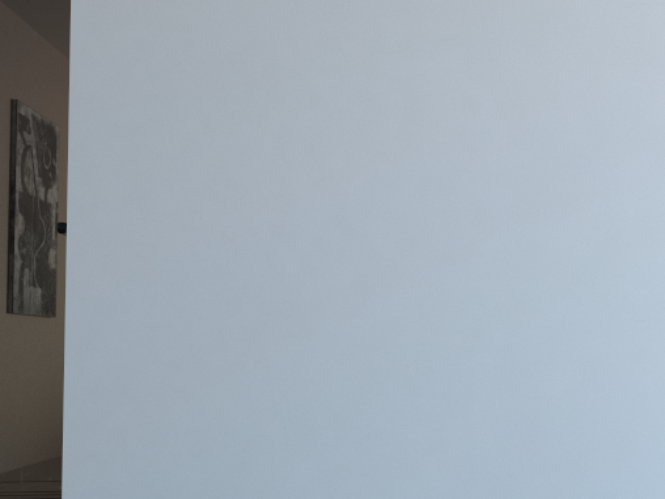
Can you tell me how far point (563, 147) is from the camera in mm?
2287

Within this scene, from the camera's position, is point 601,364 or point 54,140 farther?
point 54,140

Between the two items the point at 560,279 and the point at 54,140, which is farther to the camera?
the point at 54,140

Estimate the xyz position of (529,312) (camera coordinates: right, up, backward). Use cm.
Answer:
(39, -12, -226)

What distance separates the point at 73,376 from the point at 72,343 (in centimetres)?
6

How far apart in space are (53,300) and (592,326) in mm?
5322

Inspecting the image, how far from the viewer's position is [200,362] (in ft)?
7.52

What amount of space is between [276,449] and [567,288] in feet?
2.16

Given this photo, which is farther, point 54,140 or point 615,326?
point 54,140

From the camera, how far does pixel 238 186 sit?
2.32m

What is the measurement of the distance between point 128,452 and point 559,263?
3.04 feet

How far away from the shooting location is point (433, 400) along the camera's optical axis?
88.8 inches

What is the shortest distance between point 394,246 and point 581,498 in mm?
620

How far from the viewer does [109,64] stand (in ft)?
7.74

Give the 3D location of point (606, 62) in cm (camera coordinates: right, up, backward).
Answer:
(55, 38, -230)

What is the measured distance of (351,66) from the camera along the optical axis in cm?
233

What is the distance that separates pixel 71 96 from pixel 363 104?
1.89 feet

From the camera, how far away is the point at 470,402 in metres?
2.25

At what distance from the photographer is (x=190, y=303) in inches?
90.7

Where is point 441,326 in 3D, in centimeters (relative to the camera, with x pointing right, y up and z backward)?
(22, -15, -227)

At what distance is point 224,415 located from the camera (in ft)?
7.48
